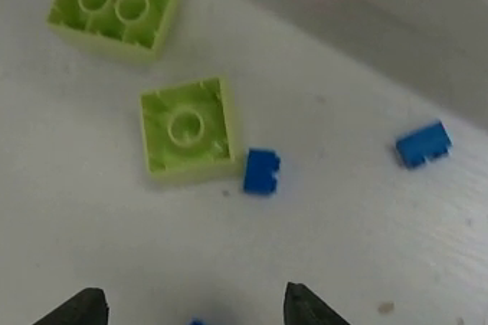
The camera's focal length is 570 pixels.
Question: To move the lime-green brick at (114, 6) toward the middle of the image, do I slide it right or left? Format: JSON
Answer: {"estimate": "right"}

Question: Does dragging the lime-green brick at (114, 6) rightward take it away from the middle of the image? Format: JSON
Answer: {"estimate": "no"}

